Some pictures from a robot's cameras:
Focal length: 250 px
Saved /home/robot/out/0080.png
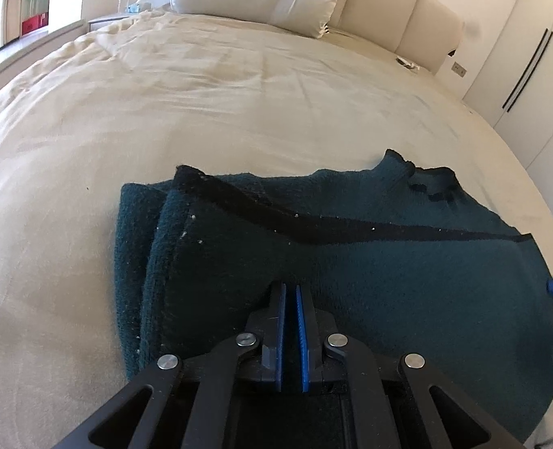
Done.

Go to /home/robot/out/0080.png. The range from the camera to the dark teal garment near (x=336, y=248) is 14.0 cm.
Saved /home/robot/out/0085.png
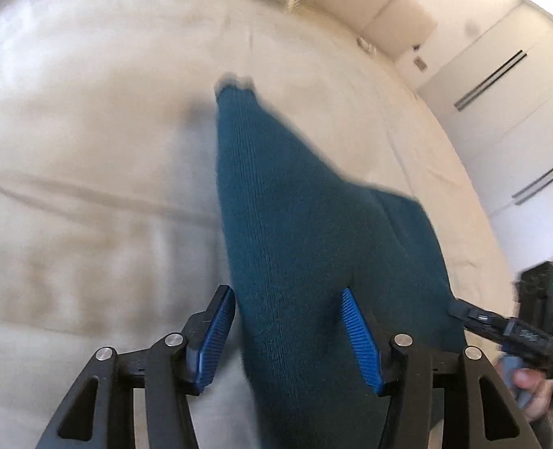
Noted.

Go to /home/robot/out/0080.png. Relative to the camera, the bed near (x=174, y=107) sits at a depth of 20.6 cm.
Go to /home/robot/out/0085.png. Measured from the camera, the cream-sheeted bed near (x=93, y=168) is 12.8 cm away.
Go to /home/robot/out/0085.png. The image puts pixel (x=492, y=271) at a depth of 56.3 cm.
